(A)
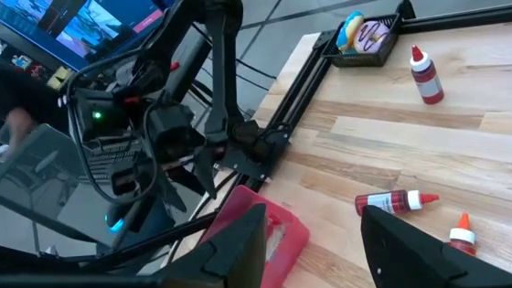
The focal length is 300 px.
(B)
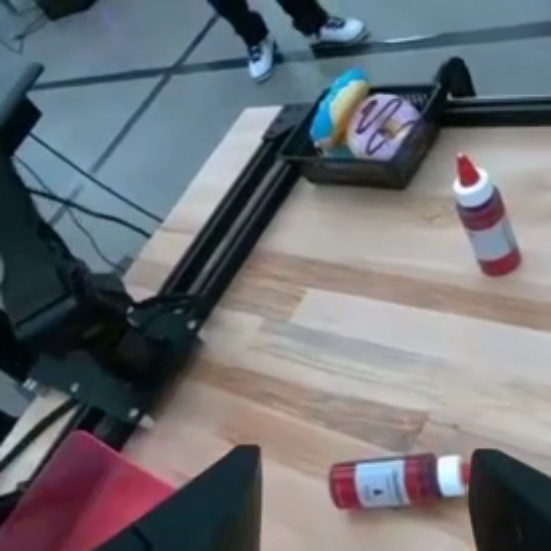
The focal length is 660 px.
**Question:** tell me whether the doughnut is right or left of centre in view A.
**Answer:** right

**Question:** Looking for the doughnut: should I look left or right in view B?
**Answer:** right

